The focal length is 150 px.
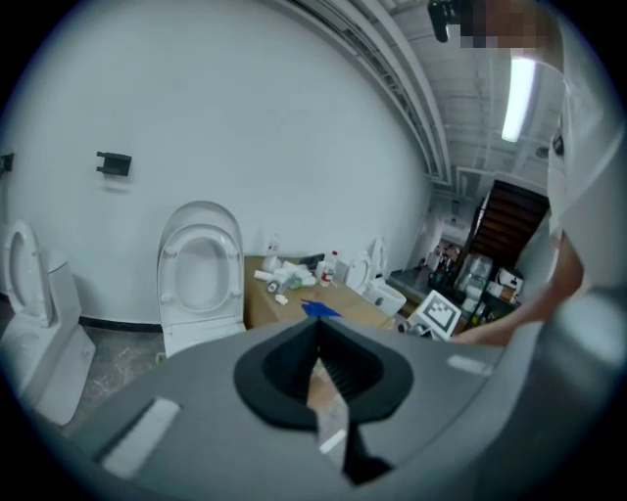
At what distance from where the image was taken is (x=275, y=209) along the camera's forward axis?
977mm

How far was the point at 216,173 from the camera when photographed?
2.207ft

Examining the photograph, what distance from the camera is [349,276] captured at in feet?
4.091

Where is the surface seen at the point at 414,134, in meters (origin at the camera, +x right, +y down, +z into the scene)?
(1.429, -1.624, 1.566)

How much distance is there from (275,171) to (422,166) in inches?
117.99

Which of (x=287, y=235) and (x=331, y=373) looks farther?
(x=287, y=235)

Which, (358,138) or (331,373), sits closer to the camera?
(331,373)

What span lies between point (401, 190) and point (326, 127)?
5.378 ft

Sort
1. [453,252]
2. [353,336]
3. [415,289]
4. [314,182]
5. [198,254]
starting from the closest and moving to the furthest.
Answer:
1. [353,336]
2. [198,254]
3. [314,182]
4. [415,289]
5. [453,252]

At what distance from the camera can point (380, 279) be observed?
1.934 meters

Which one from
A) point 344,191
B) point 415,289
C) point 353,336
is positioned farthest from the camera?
point 415,289

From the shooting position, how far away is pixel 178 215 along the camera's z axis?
1.444ft

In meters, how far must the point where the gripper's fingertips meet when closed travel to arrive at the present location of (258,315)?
0.640

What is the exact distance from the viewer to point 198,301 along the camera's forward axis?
549 mm

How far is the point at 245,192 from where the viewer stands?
0.812 meters

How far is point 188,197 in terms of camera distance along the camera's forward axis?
624 millimetres

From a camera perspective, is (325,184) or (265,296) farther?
(325,184)

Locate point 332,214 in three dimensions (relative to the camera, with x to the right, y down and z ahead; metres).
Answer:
(0.158, -0.298, 1.321)

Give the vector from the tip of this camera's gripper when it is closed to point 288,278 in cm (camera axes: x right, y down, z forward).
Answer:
(-14.9, 11.1, 64.9)

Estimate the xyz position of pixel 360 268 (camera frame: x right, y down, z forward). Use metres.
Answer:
(0.418, 0.200, 1.337)

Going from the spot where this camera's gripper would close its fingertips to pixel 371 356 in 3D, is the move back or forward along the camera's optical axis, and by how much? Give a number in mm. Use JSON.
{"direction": "back", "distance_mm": 50}

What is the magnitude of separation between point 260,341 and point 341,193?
4.497ft

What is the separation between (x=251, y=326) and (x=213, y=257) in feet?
1.278

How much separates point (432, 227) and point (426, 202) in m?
1.353

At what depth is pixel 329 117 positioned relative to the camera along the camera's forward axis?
0.947 metres

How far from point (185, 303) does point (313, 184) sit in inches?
42.96

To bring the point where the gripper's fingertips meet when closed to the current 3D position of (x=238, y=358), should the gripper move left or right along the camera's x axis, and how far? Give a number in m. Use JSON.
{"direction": "left", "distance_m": 0.043}
